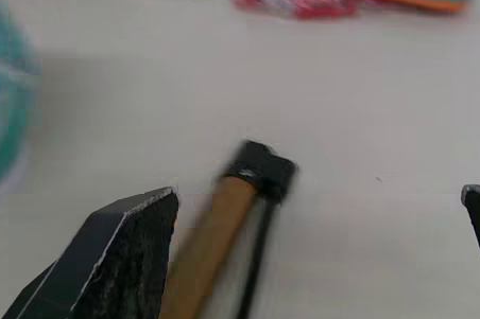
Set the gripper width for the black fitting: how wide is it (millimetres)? 45 millimetres
